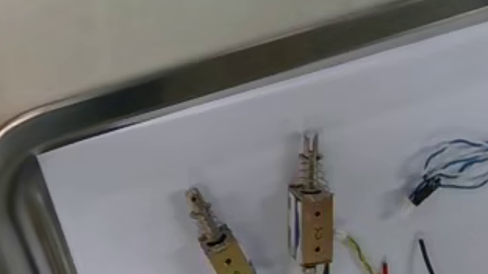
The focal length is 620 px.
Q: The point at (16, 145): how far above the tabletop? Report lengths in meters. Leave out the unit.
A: 0.029
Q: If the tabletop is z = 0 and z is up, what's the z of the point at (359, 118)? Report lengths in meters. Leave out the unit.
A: 0.000
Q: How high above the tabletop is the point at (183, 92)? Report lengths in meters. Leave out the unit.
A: 0.031
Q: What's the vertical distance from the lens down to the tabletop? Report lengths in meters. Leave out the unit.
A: 0.227
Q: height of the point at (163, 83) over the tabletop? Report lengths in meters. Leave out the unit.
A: 0.031
